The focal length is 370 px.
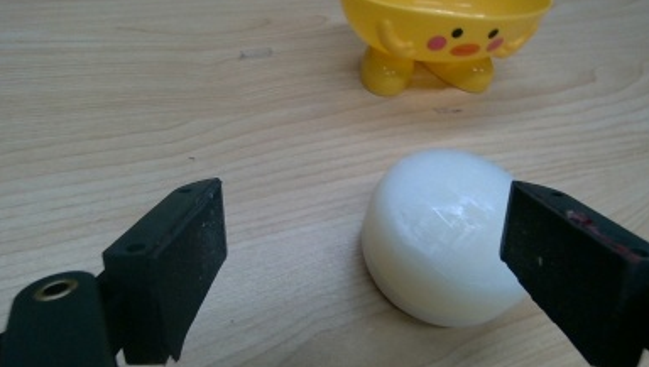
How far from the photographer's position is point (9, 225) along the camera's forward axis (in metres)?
0.14

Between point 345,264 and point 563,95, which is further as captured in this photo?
point 563,95

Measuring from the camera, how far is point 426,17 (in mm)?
177

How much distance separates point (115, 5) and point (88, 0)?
18 mm

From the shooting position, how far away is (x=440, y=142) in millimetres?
205

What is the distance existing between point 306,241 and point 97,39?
0.607 feet

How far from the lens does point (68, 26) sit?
228 millimetres

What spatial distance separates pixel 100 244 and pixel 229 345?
0.07m

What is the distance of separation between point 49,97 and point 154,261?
0.18 m

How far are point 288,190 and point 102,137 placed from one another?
94mm

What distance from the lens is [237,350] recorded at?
12.8 centimetres

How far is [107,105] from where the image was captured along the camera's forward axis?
19.1 cm

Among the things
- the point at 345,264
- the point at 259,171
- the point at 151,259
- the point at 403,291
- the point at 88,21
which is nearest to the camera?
the point at 151,259

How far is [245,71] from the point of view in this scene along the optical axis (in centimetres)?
22.2

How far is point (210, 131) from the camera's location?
18.9 cm

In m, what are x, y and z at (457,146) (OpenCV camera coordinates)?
(0.075, -0.021, 0.205)

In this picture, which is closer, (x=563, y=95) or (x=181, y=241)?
(x=181, y=241)

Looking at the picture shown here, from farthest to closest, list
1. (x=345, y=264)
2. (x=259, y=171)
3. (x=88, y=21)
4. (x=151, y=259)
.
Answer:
(x=88, y=21) → (x=259, y=171) → (x=345, y=264) → (x=151, y=259)

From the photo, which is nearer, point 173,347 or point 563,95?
point 173,347

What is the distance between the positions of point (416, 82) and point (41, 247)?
8.42 inches

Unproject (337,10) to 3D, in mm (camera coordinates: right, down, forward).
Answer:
(10, -133, 282)

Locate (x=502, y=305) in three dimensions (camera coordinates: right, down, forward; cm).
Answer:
(6.1, 4.2, 12.4)

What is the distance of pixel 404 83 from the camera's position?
0.23 metres
